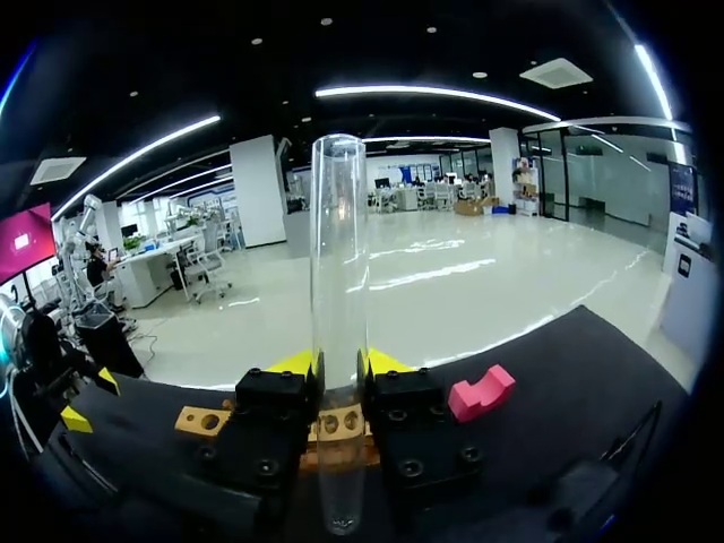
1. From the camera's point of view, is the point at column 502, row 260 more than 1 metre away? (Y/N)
Y
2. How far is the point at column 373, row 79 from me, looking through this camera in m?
2.81 metres
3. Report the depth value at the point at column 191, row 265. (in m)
2.81 metres
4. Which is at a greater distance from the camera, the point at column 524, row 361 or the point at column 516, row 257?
the point at column 516, row 257
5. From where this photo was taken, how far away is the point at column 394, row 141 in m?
5.70 metres
